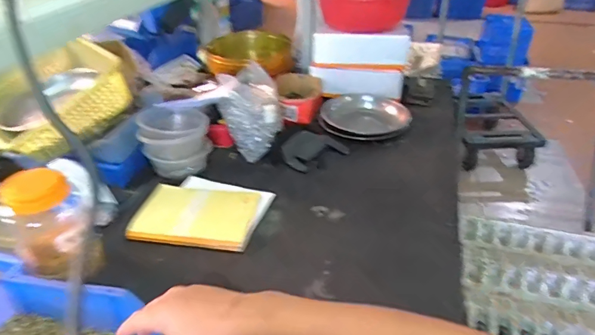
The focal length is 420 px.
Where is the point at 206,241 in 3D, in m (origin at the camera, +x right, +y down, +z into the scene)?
(-0.154, 0.126, 0.718)

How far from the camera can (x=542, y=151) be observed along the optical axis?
6.234 ft

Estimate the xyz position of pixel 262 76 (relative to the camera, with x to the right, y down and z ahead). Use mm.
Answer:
(-76, -198, 920)

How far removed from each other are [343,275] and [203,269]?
0.224m

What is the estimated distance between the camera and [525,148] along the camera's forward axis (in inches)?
75.05

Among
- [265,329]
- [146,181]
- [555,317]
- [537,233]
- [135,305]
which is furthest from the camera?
[537,233]

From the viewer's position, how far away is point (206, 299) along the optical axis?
1.373 feet

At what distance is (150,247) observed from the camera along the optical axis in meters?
0.716

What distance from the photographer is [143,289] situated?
662mm

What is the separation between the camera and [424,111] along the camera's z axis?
1.083 metres

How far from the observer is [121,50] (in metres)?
1.084

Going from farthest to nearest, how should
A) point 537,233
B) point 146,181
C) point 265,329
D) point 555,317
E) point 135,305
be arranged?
point 537,233 > point 555,317 > point 146,181 > point 135,305 > point 265,329

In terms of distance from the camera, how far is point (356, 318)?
1.215 feet

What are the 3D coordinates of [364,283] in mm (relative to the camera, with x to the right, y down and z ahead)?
(102, 177, 647)

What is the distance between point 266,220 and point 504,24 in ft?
7.403

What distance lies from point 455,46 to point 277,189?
2.076 meters

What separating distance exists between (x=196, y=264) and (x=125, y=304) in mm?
189

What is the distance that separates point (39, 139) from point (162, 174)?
0.732ft

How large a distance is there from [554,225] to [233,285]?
154.1 cm

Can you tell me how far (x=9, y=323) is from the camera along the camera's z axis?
0.533m

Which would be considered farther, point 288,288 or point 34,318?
point 288,288

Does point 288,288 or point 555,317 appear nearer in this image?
point 288,288

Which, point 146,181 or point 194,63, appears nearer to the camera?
point 146,181
